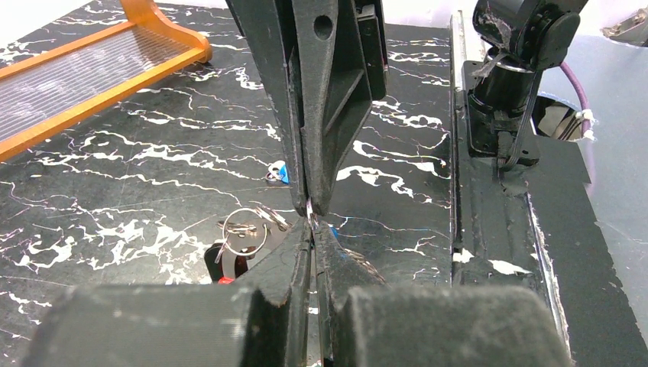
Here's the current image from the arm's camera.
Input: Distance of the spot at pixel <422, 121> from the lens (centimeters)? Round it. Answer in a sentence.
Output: In this image, the depth of the spot at pixel <422, 121> is roughly 39 centimeters.
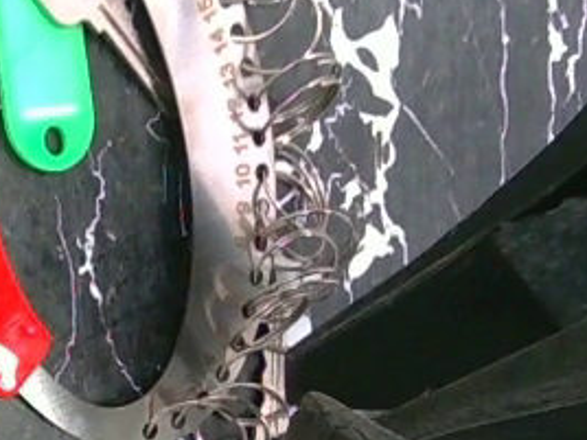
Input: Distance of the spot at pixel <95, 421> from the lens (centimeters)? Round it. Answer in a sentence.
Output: In this image, the depth of the spot at pixel <95, 421> is roughly 20 centimeters.
